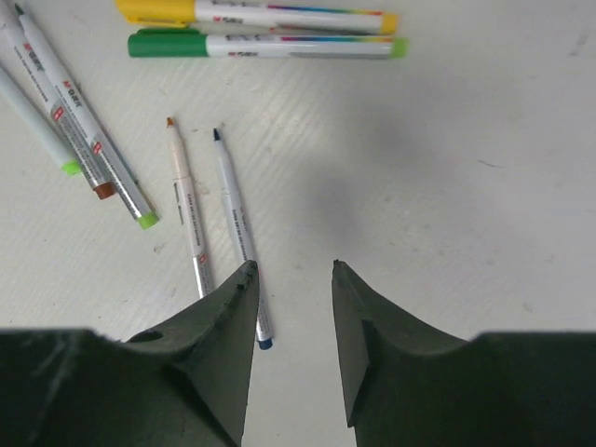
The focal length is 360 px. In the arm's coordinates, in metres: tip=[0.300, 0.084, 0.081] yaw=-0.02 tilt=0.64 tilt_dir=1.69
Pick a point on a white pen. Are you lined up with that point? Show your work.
White pen: at (230, 193)
Going straight down, the gripper lands at: (308, 229)
Offset right in the picture ~ -0.045 m
Offset up in the picture ~ 0.021 m
Picture right, in the arm's axes = (cos(yaw), sin(yaw)) = (cos(-0.02), sin(-0.02)) = (1.000, -0.020)
Picture up, in the arm's axes = (-sin(yaw), cos(yaw)) = (0.020, 1.000)
Move = offset right * picture right + offset up * picture up = -0.045 * (1.000, -0.020) + 0.021 * (0.020, 1.000) = (-0.045, 0.022) m
Goal = tip + move = (0.300, 0.084) + (-0.045, 0.022) = (0.255, 0.106) m
Distance to move = sqrt((-0.045)**2 + 0.022**2) = 0.050 m
Lined up (within 0.02 m)? 0.050 >= 0.02, so no
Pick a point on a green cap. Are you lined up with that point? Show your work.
Green cap: at (150, 42)
Going straight down, the gripper lands at: (308, 229)
Offset right in the picture ~ -0.081 m
Offset up in the picture ~ 0.099 m
Picture right, in the arm's axes = (cos(yaw), sin(yaw)) = (cos(-0.02), sin(-0.02)) = (1.000, -0.020)
Picture up, in the arm's axes = (-sin(yaw), cos(yaw)) = (0.020, 1.000)
Move = offset right * picture right + offset up * picture up = -0.081 * (1.000, -0.020) + 0.099 * (0.020, 1.000) = (-0.079, 0.101) m
Goal = tip + move = (0.300, 0.084) + (-0.079, 0.101) = (0.221, 0.185) m
Distance to move = sqrt((-0.079)**2 + 0.101**2) = 0.128 m
Lined up (within 0.02 m)? 0.128 >= 0.02, so no
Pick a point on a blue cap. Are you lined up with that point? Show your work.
Blue cap: at (265, 345)
Going straight down, the gripper lands at: (308, 229)
Offset right in the picture ~ -0.027 m
Offset up in the picture ~ -0.075 m
Picture right, in the arm's axes = (cos(yaw), sin(yaw)) = (cos(-0.02), sin(-0.02)) = (1.000, -0.020)
Picture up, in the arm's axes = (-sin(yaw), cos(yaw)) = (0.020, 1.000)
Move = offset right * picture right + offset up * picture up = -0.027 * (1.000, -0.020) + (-0.075) * (0.020, 1.000) = (-0.029, -0.074) m
Goal = tip + move = (0.300, 0.084) + (-0.029, -0.074) = (0.271, 0.010) m
Distance to move = sqrt((-0.029)**2 + (-0.074)**2) = 0.079 m
Lined up (within 0.02 m)? 0.079 >= 0.02, so no
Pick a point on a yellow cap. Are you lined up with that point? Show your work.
Yellow cap: at (154, 13)
Going straight down, the gripper lands at: (308, 229)
Offset right in the picture ~ -0.078 m
Offset up in the picture ~ 0.113 m
Picture right, in the arm's axes = (cos(yaw), sin(yaw)) = (cos(-0.02), sin(-0.02)) = (1.000, -0.020)
Picture up, in the arm's axes = (-sin(yaw), cos(yaw)) = (0.020, 1.000)
Move = offset right * picture right + offset up * picture up = -0.078 * (1.000, -0.020) + 0.113 * (0.020, 1.000) = (-0.076, 0.115) m
Goal = tip + move = (0.300, 0.084) + (-0.076, 0.115) = (0.224, 0.199) m
Distance to move = sqrt((-0.076)**2 + 0.115**2) = 0.138 m
Lined up (within 0.02 m)? 0.138 >= 0.02, so no
